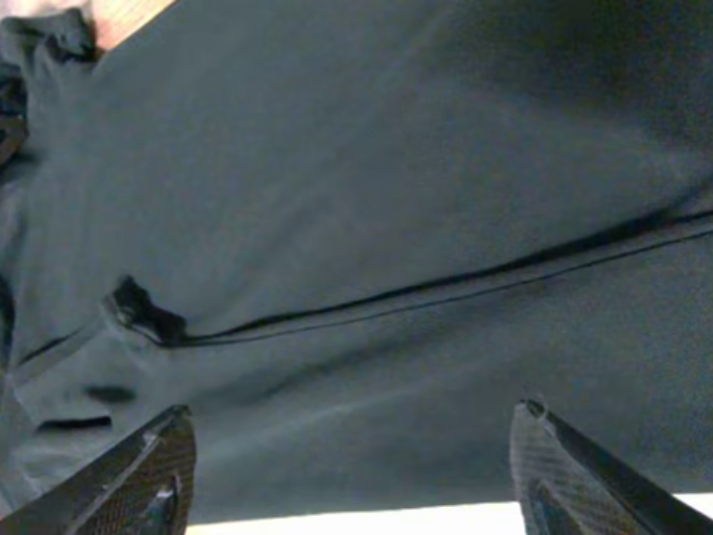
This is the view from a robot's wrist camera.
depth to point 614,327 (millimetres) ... 199
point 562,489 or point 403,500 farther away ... point 403,500
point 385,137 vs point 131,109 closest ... point 385,137
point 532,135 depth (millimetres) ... 207
